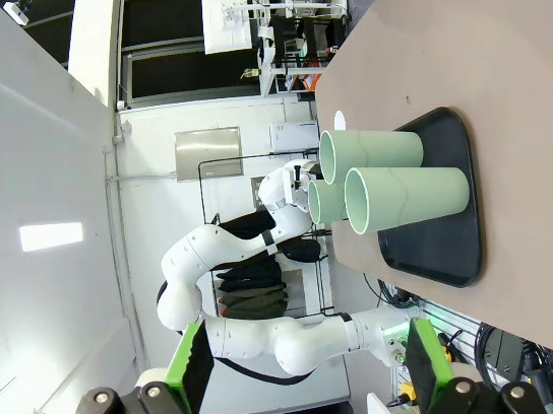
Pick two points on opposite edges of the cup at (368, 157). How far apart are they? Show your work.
Physical size ≈ 16.9 cm
Edges: (320, 157), (422, 157)
Apparent size = 422 - 320 = 102 px
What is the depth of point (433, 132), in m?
0.54
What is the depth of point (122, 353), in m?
3.38
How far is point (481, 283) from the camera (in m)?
0.47
